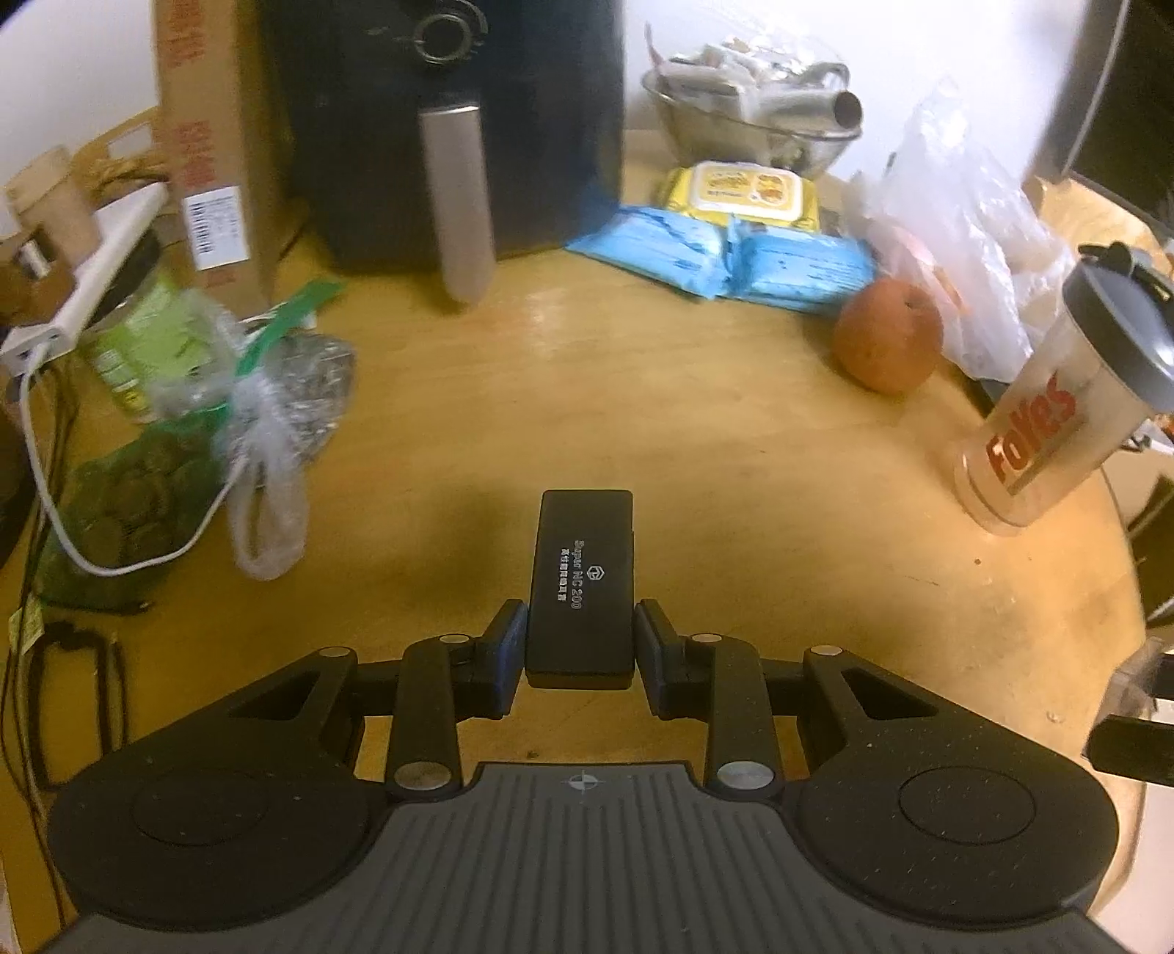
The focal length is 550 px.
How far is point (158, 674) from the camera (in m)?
0.223
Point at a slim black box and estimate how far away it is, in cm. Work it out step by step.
Location: (585, 580)
Edges: (531, 590), (633, 590)
Size in the image = 633 - 531 = 102 px
Real size: about 2.7 cm
Depth = focal length * real size / size in the image = 550 * 2.7 / 102 = 14.6 cm
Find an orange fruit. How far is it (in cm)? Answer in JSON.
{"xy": [888, 335], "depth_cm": 29.6}
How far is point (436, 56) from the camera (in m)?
0.229
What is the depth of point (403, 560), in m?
0.268
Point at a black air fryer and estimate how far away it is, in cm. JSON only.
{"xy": [447, 125], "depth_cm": 24.0}
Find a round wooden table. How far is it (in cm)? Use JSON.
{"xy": [589, 412], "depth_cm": 32.0}
